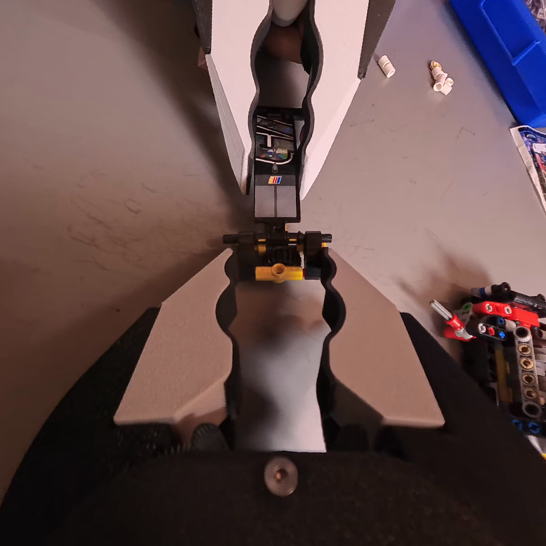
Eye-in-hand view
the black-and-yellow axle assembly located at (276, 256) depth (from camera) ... 146 mm.
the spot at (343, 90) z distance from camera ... 139 mm.
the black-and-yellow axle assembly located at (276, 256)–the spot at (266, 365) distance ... 56 mm.
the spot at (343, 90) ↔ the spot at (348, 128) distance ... 86 mm.
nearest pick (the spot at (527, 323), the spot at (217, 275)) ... The spot at (217, 275).
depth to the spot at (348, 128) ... 219 mm.
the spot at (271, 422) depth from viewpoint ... 139 mm.
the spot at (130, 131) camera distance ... 165 mm.
